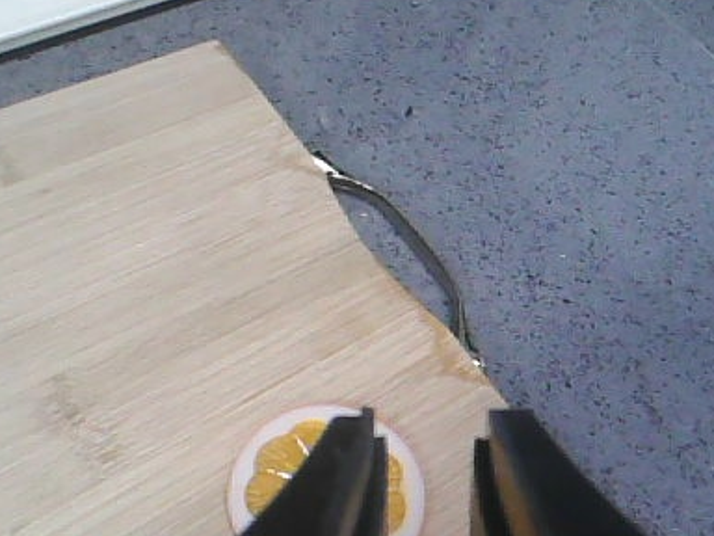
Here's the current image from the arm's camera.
What distance is pixel (54, 166) from the camera at (centimetres)?
about 33.7 cm
the depth at pixel (374, 280) (centimetres)?
about 32.2 cm
distance from camera to pixel (698, 332) (centimetres)?
about 34.3 cm
What's the camera depth reading for pixel (462, 512) (centimetres)?
about 27.9 cm
Pixel (653, 157) is less than 28 cm from camera, true? Return a boolean.
false
Roughly how far is pixel (698, 332) from pixel (462, 512) in the actual scene (centimetres)?
about 12.8 cm
